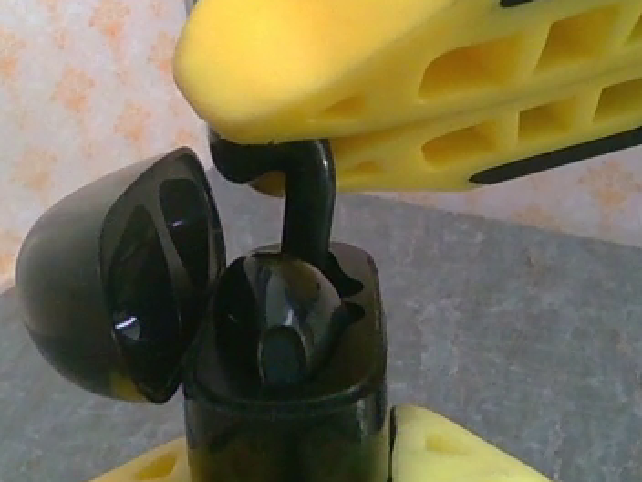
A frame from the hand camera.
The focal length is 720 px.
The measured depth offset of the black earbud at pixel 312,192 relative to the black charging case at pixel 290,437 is 0.9 inches.
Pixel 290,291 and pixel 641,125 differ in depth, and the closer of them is pixel 290,291.
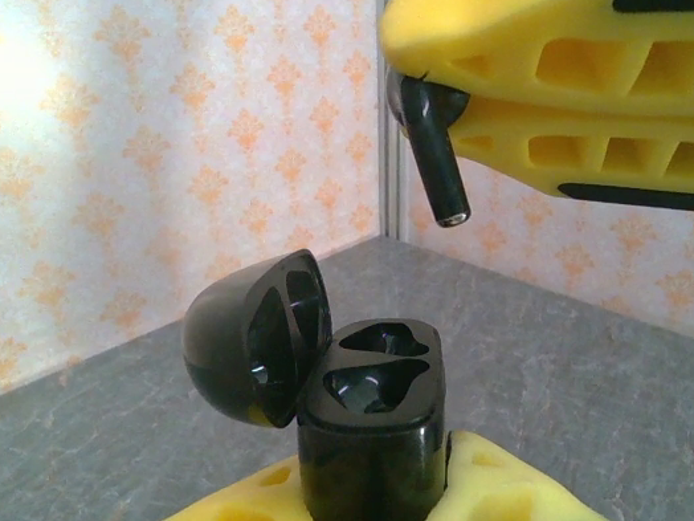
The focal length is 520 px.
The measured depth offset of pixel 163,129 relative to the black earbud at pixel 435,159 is 22.1 inches.
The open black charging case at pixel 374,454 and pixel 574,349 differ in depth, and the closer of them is the open black charging case at pixel 374,454.
